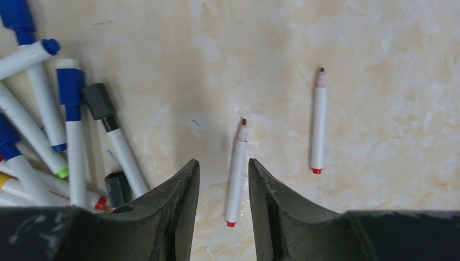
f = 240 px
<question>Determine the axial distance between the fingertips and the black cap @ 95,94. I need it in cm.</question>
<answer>Roughly 4.0 centimeters.</answer>
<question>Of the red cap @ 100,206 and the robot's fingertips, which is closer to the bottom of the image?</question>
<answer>The red cap @ 100,206 is closer to the bottom edge than the robot's fingertips.</answer>
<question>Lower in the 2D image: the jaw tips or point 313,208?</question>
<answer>In the 2D image, point 313,208 appears lower than the jaw tips.</answer>
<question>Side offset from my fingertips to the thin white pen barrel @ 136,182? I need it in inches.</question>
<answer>2.6 inches left, more or less.</answer>
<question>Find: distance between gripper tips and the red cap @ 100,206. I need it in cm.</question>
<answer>My estimate: 10.2 centimeters.</answer>
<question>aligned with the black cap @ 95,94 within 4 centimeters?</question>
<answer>no</answer>
